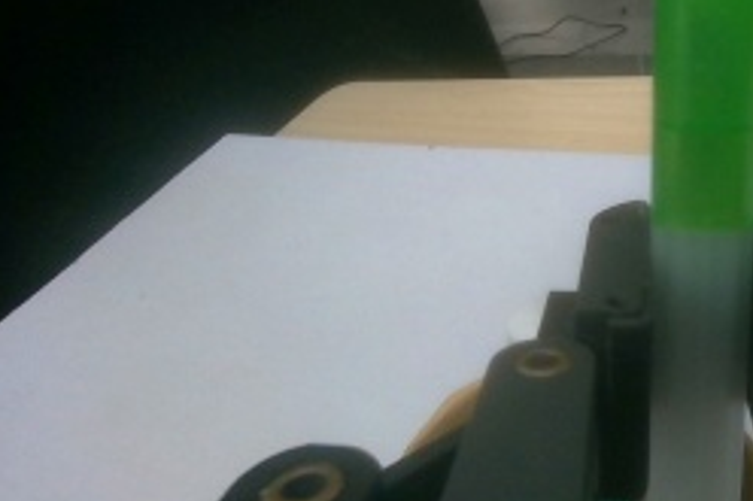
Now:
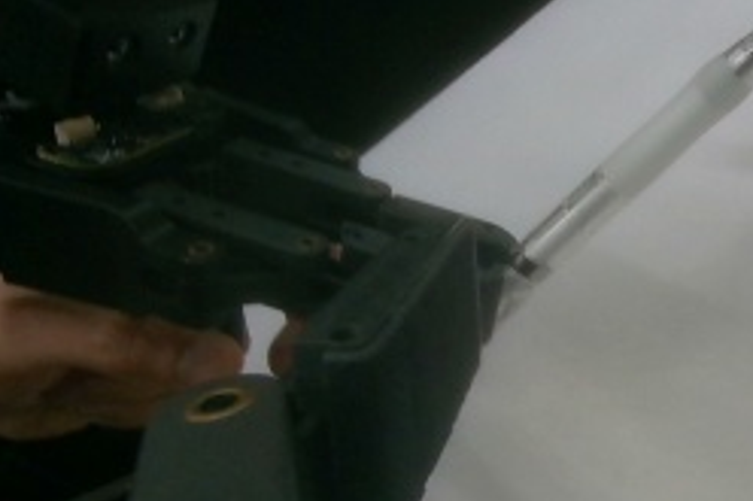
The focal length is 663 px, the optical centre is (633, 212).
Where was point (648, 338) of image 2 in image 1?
out of view
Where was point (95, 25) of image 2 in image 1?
out of view
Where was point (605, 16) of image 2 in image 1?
[212, 254]
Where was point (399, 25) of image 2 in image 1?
out of view
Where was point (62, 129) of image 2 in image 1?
out of view
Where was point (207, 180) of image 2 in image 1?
out of view
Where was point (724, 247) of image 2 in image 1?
out of view
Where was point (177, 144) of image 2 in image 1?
out of view
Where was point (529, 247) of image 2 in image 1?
out of view
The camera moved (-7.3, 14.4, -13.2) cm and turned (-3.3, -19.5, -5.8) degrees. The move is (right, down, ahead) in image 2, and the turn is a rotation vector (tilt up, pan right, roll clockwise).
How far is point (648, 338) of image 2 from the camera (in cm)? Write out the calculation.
Same point in image 1: out of view, so can't triangulate
Depth by eye ≈ 26.3 cm
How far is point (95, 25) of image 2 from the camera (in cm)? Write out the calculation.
Same point in image 1: out of view, so can't triangulate
Depth by eye ≈ 15.1 cm
